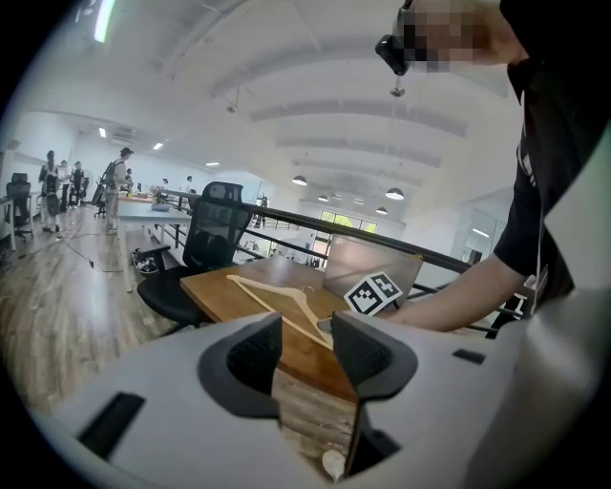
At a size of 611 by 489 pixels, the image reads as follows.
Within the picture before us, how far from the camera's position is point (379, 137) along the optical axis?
122.10 inches

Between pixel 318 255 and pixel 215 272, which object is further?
pixel 318 255

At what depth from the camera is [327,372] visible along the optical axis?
9.03 inches

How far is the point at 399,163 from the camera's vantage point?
3.752m

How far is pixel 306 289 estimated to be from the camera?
56.2 cm

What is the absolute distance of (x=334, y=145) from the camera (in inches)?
156.42

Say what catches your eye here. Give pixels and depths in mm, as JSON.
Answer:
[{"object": "tall grey plastic container", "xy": [368, 263], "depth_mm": 482}]

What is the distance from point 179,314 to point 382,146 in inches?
202.21

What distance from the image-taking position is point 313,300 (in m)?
0.495

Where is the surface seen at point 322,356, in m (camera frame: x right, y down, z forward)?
(0.036, 0.250, 0.267)

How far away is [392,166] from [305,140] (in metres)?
3.044

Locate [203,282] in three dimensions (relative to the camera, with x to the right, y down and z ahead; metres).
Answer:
(-0.338, 0.131, 0.412)

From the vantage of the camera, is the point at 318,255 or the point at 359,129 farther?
the point at 359,129

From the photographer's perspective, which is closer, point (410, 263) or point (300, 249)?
point (410, 263)

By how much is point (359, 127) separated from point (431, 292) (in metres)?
4.082

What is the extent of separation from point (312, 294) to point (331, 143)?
4.850 m

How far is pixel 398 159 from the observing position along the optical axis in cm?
361.2

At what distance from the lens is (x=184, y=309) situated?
579 mm
